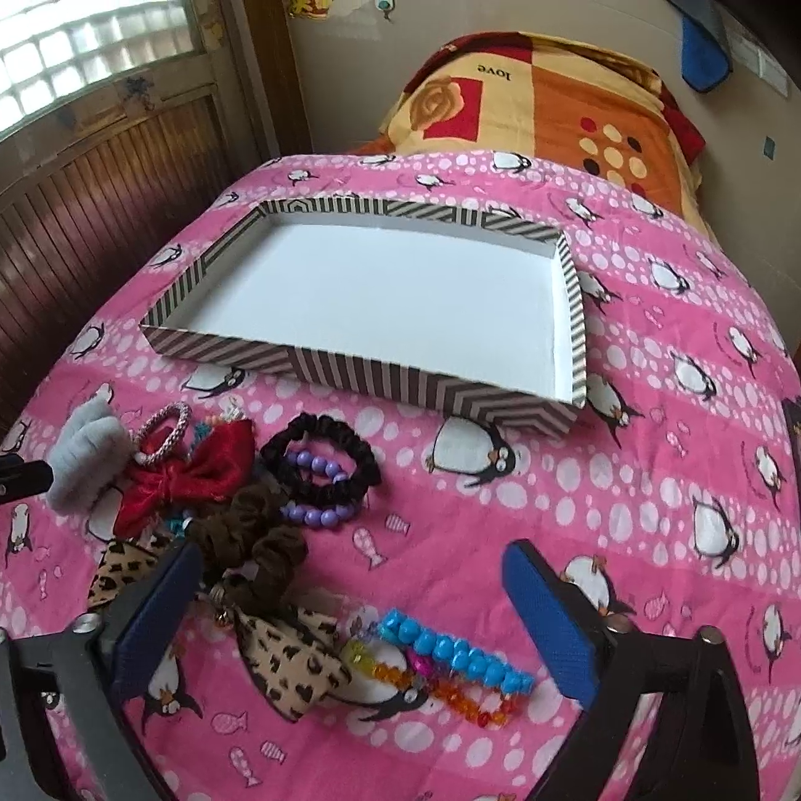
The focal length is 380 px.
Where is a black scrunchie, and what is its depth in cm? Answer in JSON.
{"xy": [350, 490], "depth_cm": 19.6}
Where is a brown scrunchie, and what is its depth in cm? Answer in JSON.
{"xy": [251, 529], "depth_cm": 17.1}
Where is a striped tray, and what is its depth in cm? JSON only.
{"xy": [480, 402], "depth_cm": 20.8}
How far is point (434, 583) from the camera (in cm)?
18.0
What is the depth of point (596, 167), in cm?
34.0
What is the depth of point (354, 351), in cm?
26.8
